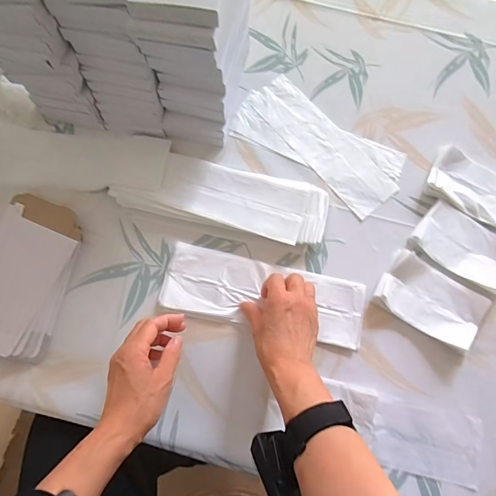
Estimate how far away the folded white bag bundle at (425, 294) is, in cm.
48.2
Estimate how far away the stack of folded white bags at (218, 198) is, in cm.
51.2
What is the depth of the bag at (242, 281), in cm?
47.9
